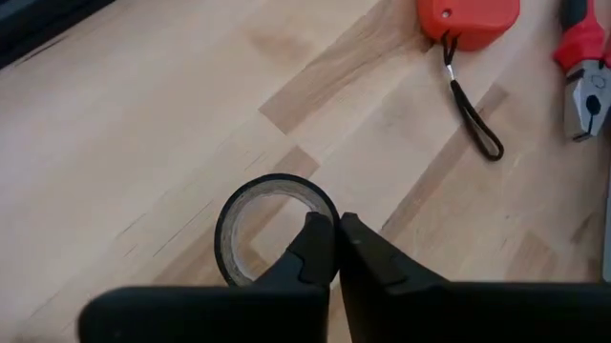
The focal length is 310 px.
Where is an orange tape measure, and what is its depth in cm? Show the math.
Location: (478, 19)
Edges: (421, 25), (512, 25)
Size in pixels = 512 - 421 = 91 px
Physical size ≈ 5.7 cm
Distance = focal length · physical size / size in pixels = 310 · 5.7 / 91 = 19.4 cm
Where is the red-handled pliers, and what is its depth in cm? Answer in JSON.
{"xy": [582, 56], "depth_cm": 19.7}
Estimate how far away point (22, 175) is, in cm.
14.1
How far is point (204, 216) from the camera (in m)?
0.149
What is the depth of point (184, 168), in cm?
15.4
